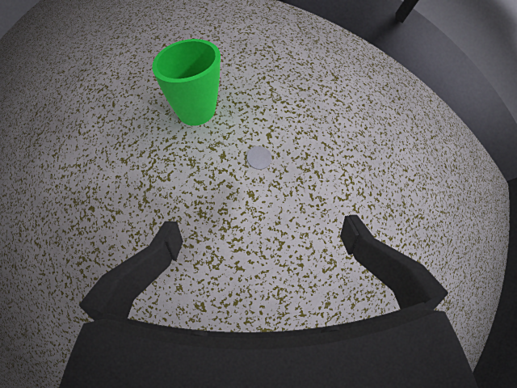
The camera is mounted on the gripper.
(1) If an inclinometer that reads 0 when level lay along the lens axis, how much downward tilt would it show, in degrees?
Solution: About 75°.
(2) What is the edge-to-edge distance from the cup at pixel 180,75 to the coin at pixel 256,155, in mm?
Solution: About 54mm.
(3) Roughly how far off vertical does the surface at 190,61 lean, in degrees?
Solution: About 4°.
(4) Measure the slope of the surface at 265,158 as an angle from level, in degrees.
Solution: About 0°.
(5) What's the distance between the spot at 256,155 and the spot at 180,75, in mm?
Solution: About 111mm.
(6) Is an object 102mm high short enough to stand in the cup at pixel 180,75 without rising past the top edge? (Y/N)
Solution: N.
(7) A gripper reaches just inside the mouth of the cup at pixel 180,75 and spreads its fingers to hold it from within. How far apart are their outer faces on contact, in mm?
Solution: About 48mm.
